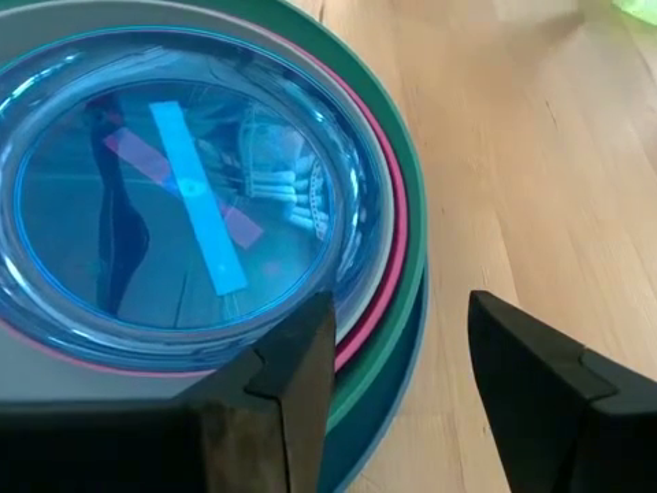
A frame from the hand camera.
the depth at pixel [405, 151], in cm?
20 centimetres.
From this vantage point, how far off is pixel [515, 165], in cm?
27 centimetres.
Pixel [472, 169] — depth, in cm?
26 centimetres.
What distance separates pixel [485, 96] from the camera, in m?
0.29 metres.
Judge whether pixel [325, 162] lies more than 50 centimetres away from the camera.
No.
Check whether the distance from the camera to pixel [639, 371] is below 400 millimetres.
Yes.
